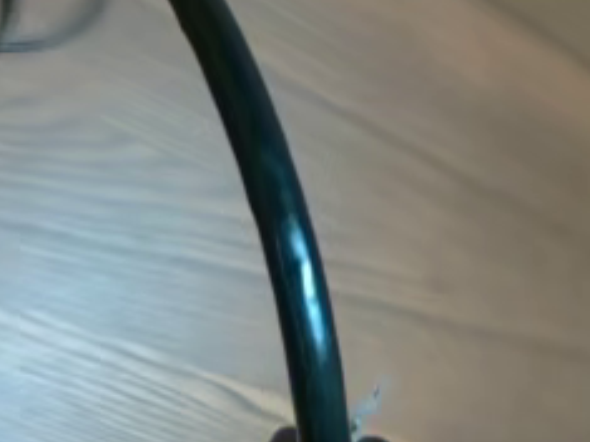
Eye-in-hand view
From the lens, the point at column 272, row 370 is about 22 in away.
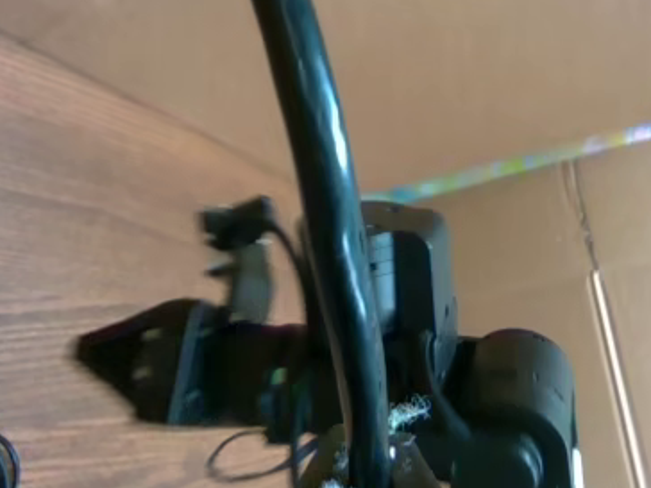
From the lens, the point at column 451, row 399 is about 10 in away.
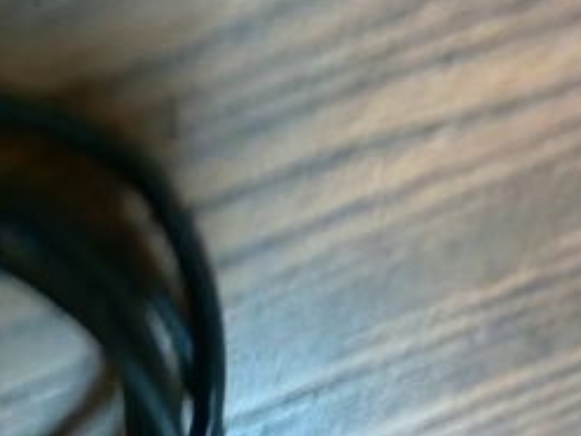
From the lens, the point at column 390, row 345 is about 5 in away.
